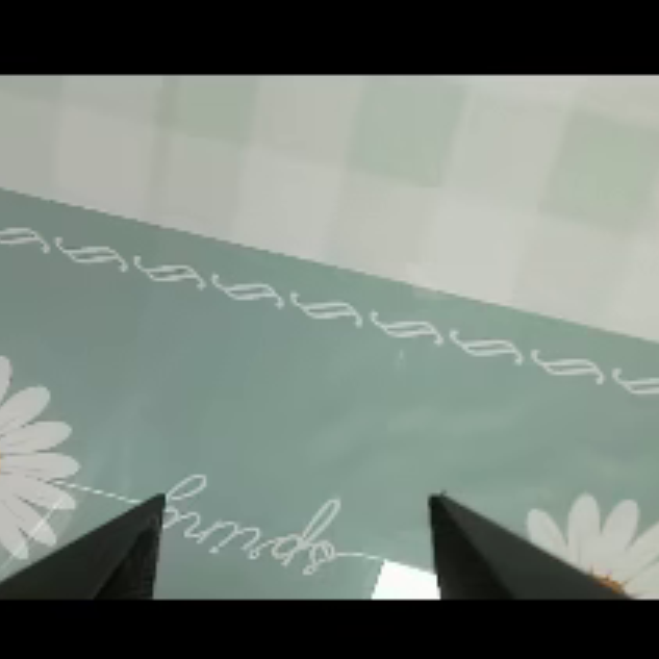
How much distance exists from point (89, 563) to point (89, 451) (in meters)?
0.215

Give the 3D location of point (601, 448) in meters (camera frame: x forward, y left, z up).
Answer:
(0.331, -0.124, -0.054)

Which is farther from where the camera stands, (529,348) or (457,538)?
(529,348)

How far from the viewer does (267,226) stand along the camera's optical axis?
309 mm

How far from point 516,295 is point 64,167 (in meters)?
0.201

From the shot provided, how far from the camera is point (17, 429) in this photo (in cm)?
34.2

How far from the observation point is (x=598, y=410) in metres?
0.326

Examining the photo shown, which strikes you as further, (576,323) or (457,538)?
(576,323)

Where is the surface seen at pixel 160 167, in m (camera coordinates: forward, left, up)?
(0.305, 0.071, 0.069)

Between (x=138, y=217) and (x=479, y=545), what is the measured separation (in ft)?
0.702

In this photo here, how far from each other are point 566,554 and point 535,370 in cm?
9.7

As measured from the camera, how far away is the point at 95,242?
12.40 inches

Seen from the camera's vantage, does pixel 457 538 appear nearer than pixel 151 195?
Yes

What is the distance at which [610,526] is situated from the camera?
34.2 centimetres

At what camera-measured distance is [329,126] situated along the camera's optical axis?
29.7 cm

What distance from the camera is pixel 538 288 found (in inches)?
12.29

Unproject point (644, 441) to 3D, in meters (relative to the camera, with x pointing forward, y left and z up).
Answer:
(0.329, -0.142, -0.051)

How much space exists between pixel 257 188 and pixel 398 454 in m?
0.137

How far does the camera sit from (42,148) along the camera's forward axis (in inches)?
12.01

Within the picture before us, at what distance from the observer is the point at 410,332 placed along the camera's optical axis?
32.0cm

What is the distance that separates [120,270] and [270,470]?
0.117 m
